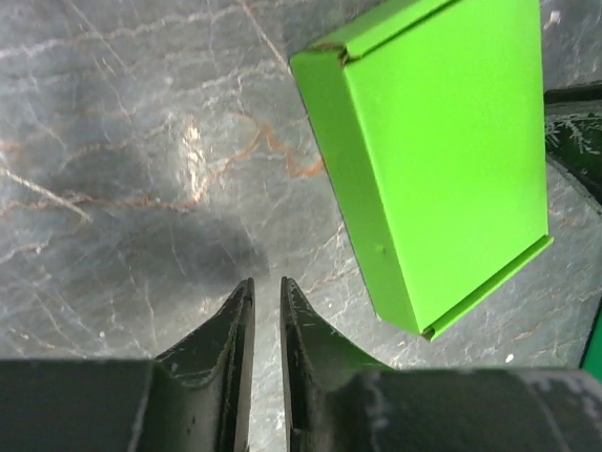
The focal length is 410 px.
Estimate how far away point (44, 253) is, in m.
0.120
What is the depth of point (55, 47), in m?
0.104
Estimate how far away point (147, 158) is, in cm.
12.4
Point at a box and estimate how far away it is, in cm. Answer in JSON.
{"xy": [423, 93], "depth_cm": 13.1}
